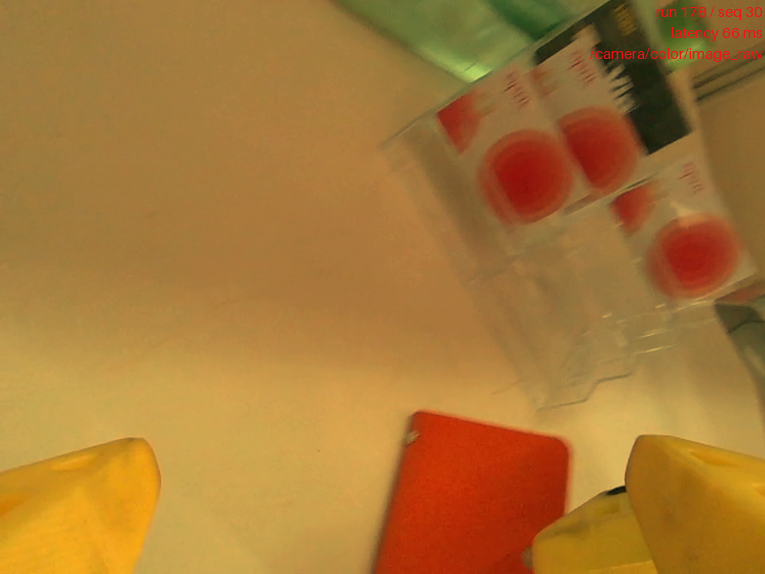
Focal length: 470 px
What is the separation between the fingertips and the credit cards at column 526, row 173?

0.220 m

